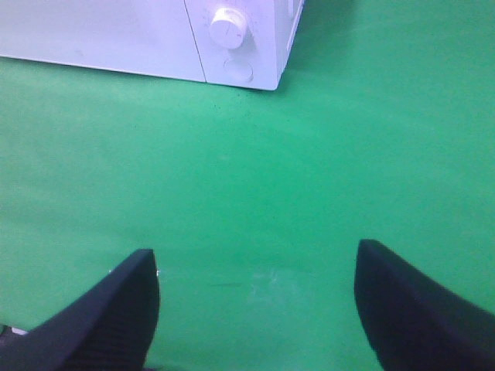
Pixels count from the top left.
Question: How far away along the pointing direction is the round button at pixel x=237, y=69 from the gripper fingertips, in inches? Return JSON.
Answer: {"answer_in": 14.2}

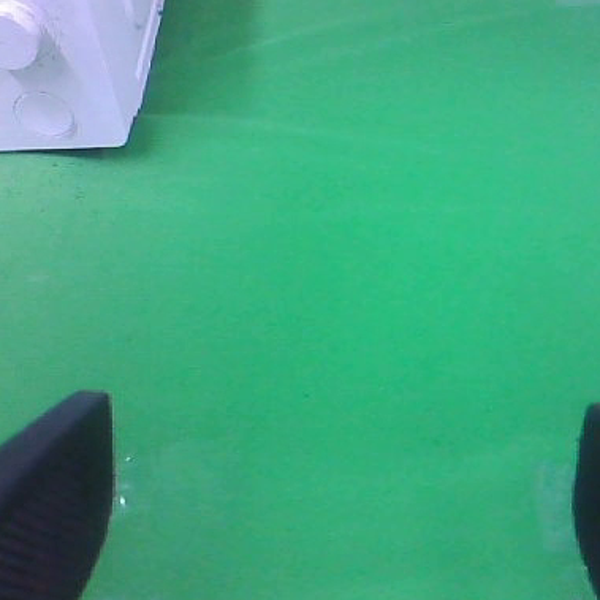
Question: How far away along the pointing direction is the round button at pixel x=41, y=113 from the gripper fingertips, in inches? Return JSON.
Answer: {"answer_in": 15.4}

